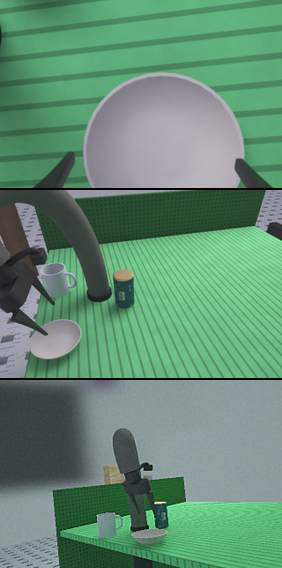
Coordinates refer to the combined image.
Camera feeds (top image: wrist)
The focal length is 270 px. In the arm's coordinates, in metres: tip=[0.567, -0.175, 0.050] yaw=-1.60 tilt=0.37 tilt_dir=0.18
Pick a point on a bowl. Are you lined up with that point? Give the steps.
Bowl: at (163, 153)
Where the gripper would land: (156, 147)
Gap right in the picture ≈ 0.006 m
Gap up in the picture ≈ -0.006 m
Picture right, in the arm's axes = (cos(yaw), sin(yaw)) = (cos(-1.60), sin(-1.60)) = (-0.029, -1.000)
Picture up, in the arm's axes = (-sin(yaw), cos(yaw)) = (1.000, -0.029)
Move = gap right × picture right + gap up × picture up = 0.006 × (-0.029, -1.000) + (-0.006) × (1.000, -0.029) = (-0.006, -0.006) m
Goal = tip + move = (0.567, -0.175) + (-0.006, -0.006) = (0.561, -0.181) m
Length of the move = √((-0.006)² + (-0.006)²) = 0.008 m
Lined up (within 0.02 m)? 0.008 < 0.02, so yes
